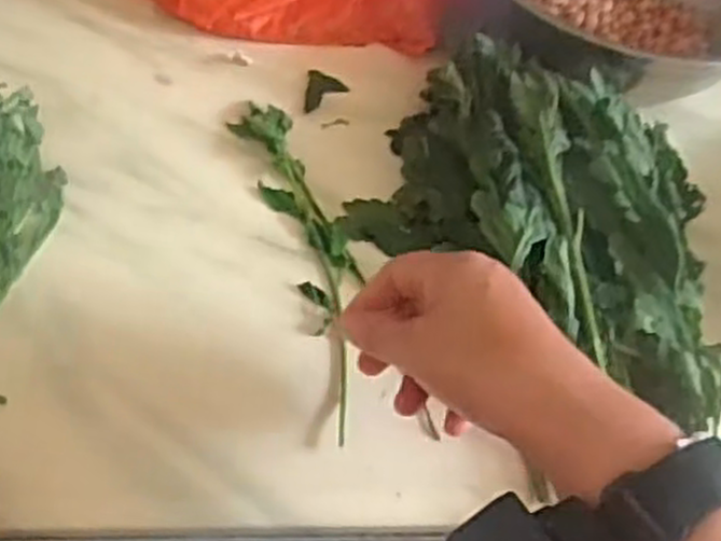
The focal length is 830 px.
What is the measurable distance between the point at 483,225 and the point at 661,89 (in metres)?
0.228

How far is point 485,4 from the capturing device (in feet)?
2.236

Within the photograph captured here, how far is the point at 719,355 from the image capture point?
486 mm

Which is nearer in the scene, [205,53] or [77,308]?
[77,308]

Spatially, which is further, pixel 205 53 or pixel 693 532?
pixel 205 53

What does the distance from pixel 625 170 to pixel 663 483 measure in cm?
27.4

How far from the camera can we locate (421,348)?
0.381m

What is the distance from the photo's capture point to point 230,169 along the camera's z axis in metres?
0.563

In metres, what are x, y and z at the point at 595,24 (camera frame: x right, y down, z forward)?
(0.171, -0.183, 0.708)

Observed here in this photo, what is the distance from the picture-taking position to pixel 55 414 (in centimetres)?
42.2

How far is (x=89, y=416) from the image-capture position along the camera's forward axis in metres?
0.427

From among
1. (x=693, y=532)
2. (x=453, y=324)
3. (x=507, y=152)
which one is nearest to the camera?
(x=693, y=532)

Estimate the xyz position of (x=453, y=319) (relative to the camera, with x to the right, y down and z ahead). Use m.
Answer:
(0.038, 0.022, 0.374)

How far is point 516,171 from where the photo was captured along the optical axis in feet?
1.761

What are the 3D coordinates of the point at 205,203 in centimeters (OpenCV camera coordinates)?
(-10.3, -4.4, 54.2)

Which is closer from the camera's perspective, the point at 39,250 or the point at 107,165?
the point at 39,250

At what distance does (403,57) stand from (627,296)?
0.891 feet

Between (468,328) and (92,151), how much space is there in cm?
30.5

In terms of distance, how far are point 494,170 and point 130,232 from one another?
0.225m

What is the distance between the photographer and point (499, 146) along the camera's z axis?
1.771 feet

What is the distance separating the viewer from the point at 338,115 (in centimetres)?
61.6

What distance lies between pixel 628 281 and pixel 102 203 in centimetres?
31.8

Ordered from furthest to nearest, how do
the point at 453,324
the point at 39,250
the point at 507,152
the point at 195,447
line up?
the point at 507,152, the point at 39,250, the point at 195,447, the point at 453,324
